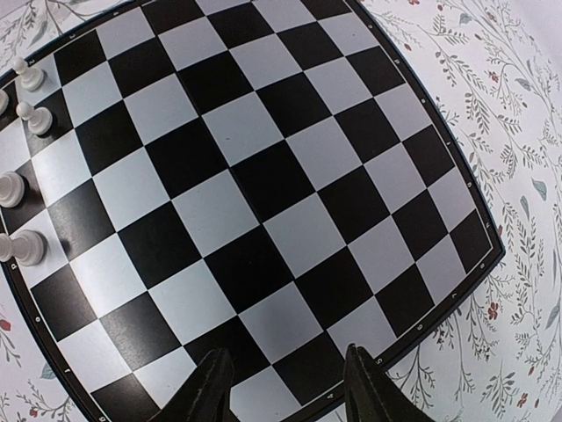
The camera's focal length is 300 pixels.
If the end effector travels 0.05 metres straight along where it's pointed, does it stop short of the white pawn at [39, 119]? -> Yep
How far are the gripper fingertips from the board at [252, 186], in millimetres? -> 83
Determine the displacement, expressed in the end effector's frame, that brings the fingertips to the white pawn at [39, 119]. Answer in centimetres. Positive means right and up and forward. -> -13.2, 8.0, 6.7
